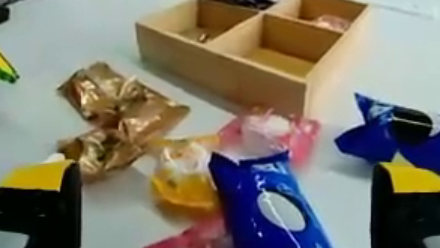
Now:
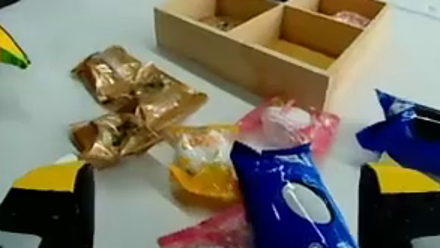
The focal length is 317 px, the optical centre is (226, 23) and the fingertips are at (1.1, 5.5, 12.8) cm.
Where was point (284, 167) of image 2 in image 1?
[260, 176]
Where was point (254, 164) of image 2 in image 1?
[232, 174]
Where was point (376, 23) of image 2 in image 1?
[356, 25]
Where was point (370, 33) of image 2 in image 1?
[350, 37]
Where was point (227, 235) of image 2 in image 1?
[207, 243]
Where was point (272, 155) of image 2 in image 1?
[249, 165]
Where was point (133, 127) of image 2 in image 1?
[117, 142]
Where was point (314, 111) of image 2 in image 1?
[293, 119]
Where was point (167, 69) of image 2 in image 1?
[149, 83]
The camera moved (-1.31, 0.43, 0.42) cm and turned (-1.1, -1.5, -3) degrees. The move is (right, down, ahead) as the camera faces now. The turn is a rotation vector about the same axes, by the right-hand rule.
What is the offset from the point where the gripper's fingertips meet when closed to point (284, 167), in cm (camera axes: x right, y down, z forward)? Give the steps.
Same point in image 1: (260, 176)
Lens distortion: too large to triangulate
Depth by eye: about 15.5 cm
Right of the camera: about 3.1 cm
Down from the camera: about 7.7 cm
From the fingertips = (right, down, depth) - fingertips = (3.1, 7.7, 15.5) - (1.1, 5.5, 12.8) = (2.0, 2.2, 2.7) cm
Between the fingers? no
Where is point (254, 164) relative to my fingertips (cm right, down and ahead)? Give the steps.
Same point in image 1: (232, 174)
Lens distortion: too large to triangulate
Depth by eye: about 16.2 cm
Right of the camera: about 1.5 cm
Down from the camera: about 7.8 cm
From the fingertips = (right, down, depth) - fingertips = (1.5, 7.8, 16.2) - (1.1, 5.5, 12.8) = (0.4, 2.3, 3.4) cm
Between the fingers? no
